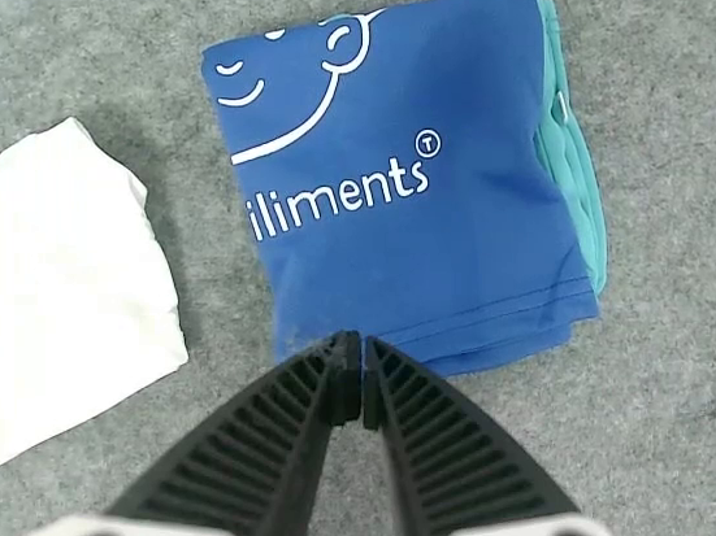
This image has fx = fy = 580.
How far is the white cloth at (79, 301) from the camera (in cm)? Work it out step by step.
True size ≈ 14.2 cm
Edges: (79, 123), (79, 422)
Apparent size = 422 - 123 = 299 px
Depth = focal length × true size / apparent size = 580 × 14.2 / 299 = 27.5 cm
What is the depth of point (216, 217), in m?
0.293
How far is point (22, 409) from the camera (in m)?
0.282
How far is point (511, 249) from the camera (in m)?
0.264
